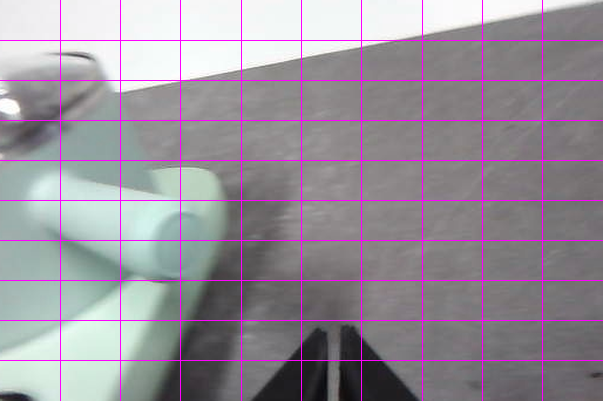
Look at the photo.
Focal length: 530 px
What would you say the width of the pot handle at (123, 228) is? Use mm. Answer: about 28 millimetres
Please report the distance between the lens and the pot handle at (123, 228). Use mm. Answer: about 187 millimetres
